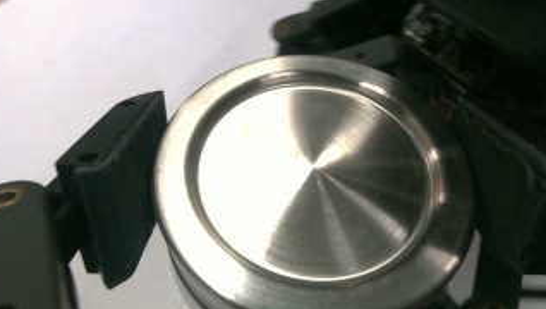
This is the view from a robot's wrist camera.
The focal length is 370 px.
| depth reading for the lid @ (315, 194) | 7.9 cm. |
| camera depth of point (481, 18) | 7.8 cm. |
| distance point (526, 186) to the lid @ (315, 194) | 4.2 cm. |
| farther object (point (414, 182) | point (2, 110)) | Point (2, 110). |
